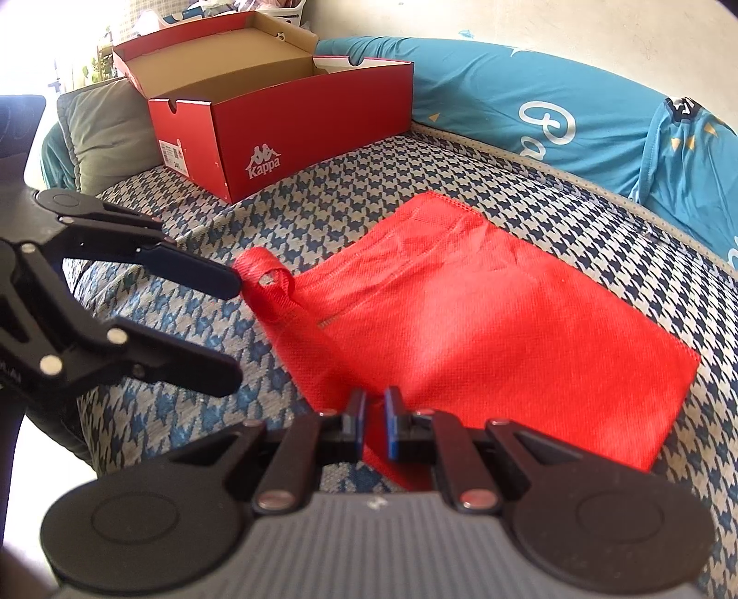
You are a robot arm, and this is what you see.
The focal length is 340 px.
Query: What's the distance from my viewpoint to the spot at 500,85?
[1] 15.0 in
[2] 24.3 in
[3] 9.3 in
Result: [1]
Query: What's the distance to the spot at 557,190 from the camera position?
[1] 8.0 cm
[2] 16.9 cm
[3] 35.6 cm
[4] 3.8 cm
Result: [3]
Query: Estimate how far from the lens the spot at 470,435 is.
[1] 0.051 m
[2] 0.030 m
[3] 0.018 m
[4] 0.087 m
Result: [4]
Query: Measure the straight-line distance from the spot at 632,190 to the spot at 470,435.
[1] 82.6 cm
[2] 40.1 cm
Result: [2]
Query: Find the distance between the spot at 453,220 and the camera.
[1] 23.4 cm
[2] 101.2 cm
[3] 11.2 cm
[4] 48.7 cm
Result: [1]
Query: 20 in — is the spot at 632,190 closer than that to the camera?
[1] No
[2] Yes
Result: [2]
